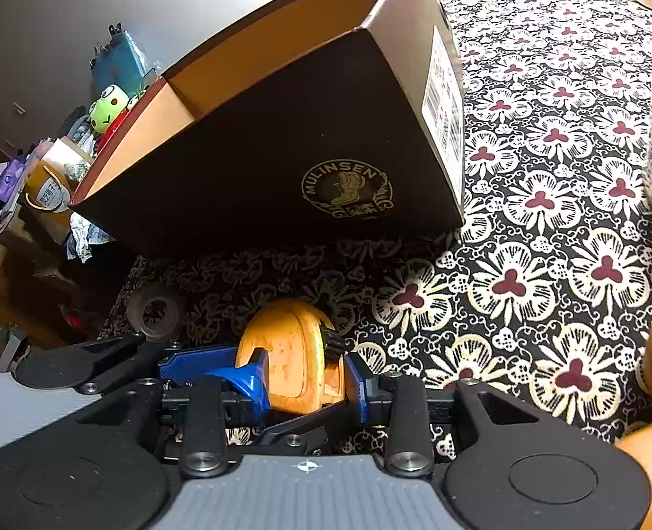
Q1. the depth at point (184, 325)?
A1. I'd say 245 mm.

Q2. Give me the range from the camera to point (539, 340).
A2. 124 mm from the camera.

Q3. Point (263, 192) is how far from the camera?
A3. That's 167 mm.

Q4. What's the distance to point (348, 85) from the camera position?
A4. That's 110 mm.

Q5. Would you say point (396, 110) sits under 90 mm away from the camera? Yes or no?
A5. No.

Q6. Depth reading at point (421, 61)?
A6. Somewhere near 129 mm.

